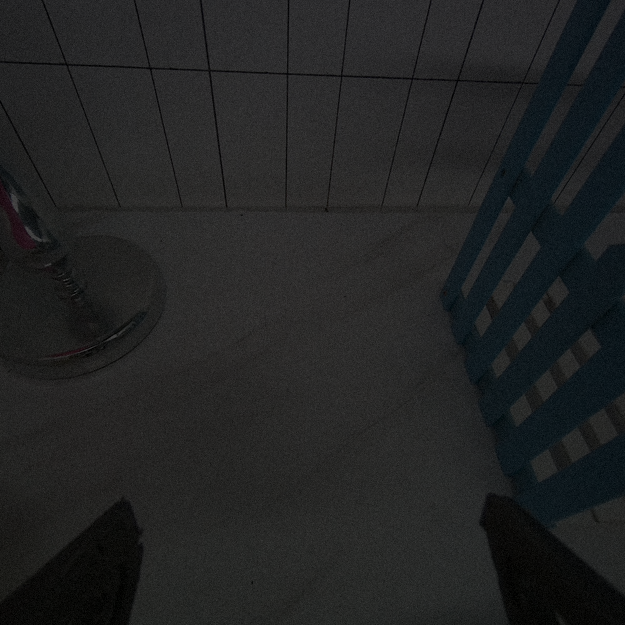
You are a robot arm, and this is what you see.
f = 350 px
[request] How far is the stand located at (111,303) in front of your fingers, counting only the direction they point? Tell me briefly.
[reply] Around 21.7 cm to go.
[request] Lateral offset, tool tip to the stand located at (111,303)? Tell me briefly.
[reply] Around 16.9 cm to the left.
